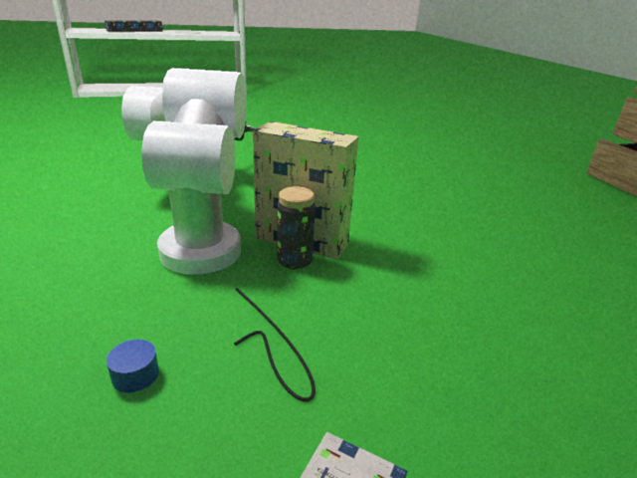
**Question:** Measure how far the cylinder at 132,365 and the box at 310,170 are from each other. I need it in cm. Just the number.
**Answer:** 39.6

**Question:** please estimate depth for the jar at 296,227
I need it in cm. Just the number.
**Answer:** 71.7

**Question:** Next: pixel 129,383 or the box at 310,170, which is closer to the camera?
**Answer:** pixel 129,383

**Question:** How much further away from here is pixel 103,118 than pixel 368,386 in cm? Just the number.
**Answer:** 93.4

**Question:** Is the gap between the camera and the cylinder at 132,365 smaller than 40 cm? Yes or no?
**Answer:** No

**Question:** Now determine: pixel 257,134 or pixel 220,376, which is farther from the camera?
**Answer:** pixel 257,134

